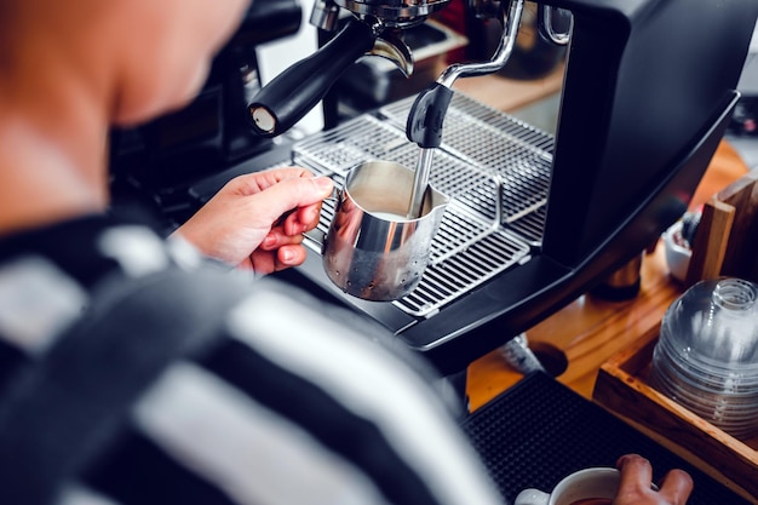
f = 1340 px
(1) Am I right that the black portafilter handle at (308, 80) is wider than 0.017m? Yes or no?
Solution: yes
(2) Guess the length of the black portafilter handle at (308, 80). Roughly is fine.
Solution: 0.12m
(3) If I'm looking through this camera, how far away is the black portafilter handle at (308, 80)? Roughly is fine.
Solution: 1.08m
